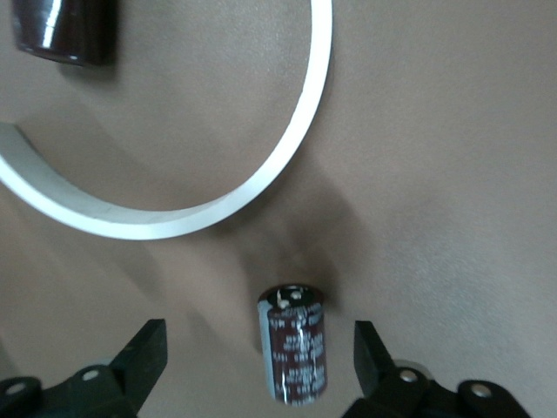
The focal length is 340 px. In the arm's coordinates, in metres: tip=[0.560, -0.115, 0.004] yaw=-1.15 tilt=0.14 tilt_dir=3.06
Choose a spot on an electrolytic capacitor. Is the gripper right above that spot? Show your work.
Electrolytic capacitor: at (293, 344)
Where the gripper would land: (260, 340)
Offset right in the image: about 0.016 m
Offset up in the image: about 0.007 m
Image right, in the arm's axes = (cos(yaw), sin(yaw)) = (cos(-1.15), sin(-1.15)) = (0.408, -0.913)
Image up, in the arm's axes = (-sin(yaw), cos(yaw)) = (0.913, 0.408)
Move = offset right * image right + offset up * image up = 0.016 * (0.408, -0.913) + 0.007 * (0.913, 0.408) = (0.013, -0.012) m
Target = tip + move = (0.560, -0.115) + (0.013, -0.012) = (0.573, -0.127) m
Length of the move = sqrt(0.013^2 + (-0.012)^2) = 0.018 m
Lined up (within 0.02 m)? 0.018 < 0.02, so yes
